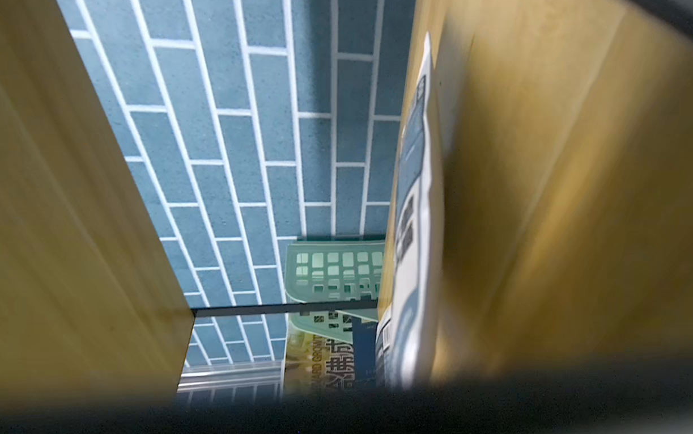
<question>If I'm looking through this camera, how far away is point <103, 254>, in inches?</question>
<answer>About 8.4 in.</answer>
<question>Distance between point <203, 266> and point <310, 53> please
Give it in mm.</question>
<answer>About 343 mm.</answer>
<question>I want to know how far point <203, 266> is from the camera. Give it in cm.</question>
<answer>About 58.6 cm.</answer>
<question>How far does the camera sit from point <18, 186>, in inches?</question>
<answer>About 6.1 in.</answer>
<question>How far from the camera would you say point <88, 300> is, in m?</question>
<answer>About 0.202 m.</answer>
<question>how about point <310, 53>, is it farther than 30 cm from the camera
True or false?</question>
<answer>True.</answer>
